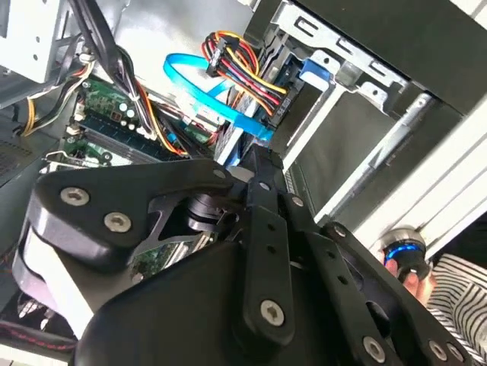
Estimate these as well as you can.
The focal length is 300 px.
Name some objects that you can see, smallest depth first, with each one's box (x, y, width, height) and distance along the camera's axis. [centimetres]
1. multicolored wire bundle: [202, 30, 85, 85]; 17.3 cm
2. black cable bundle: [69, 0, 83, 133]; 22.3 cm
3. blue flat cable: [193, 79, 41, 34]; 26.0 cm
4. multicolored wire bundle: [136, 81, 51, 75]; 28.2 cm
5. multicolored wire bundle: [21, 63, 73, 73]; 31.6 cm
6. green circuit board: [83, 79, 55, 46]; 32.1 cm
7. black cable bundle: [33, 79, 44, 49]; 32.4 cm
8. green circuit board: [63, 136, 69, 30]; 35.0 cm

